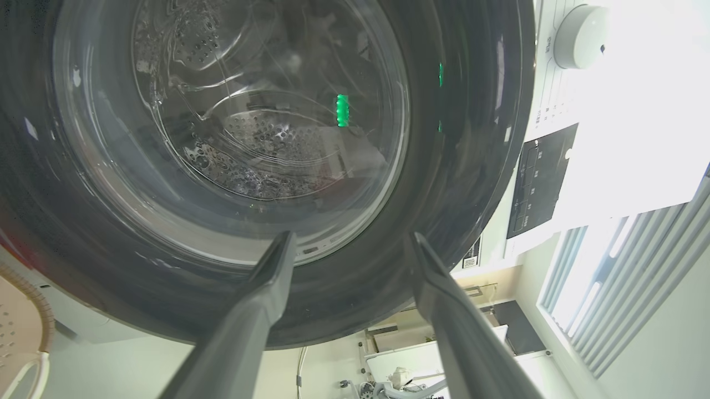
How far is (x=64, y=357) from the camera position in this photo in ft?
1.345

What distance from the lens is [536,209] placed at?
0.310m

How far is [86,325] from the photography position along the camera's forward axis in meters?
0.381

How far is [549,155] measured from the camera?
0.269 metres

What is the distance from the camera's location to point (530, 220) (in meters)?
0.319

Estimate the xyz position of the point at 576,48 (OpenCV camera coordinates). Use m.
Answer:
(0.170, -0.114, 0.201)

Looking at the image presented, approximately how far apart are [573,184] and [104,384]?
2.639 feet

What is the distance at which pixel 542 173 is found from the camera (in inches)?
11.09

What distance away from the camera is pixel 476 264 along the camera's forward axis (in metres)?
0.349

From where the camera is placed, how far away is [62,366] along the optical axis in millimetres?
404

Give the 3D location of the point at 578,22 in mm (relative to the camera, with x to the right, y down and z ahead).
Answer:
(167, -129, 193)

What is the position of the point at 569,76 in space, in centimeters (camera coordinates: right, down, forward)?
(18.2, -10.2, 22.4)

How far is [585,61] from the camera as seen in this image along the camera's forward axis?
209 millimetres
